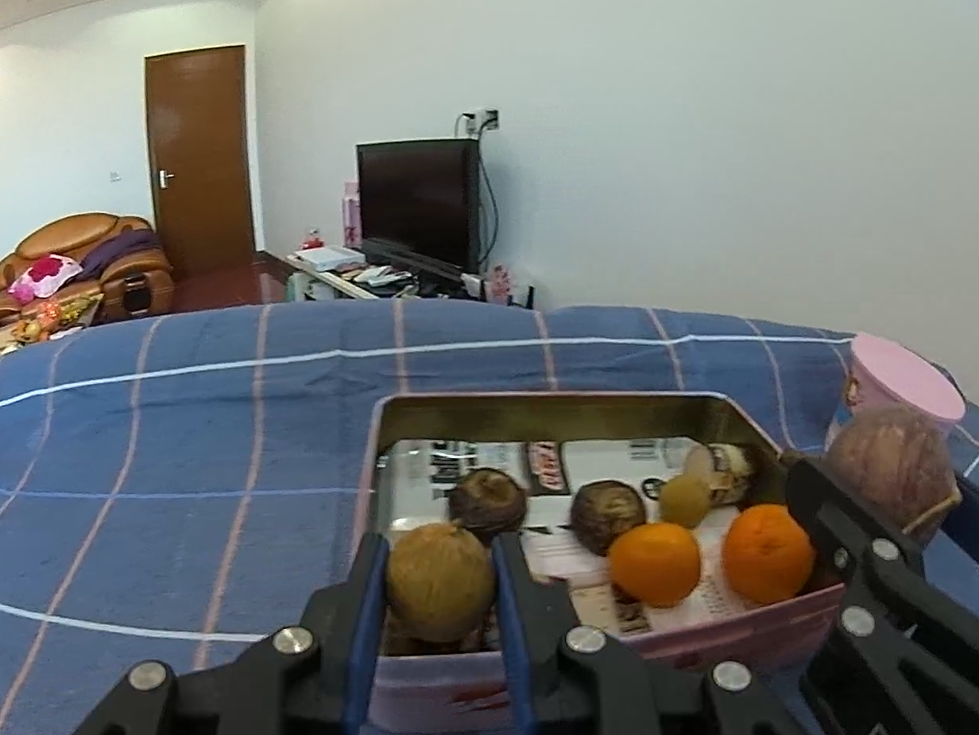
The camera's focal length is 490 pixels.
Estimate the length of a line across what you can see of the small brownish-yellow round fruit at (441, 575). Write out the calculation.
True size: about 2.9 cm
Edge pixels: (441, 523), (441, 643)
Apparent size = 643 - 523 = 120 px
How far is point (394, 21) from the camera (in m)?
1.58
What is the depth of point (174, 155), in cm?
314.8
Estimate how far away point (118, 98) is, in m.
2.61
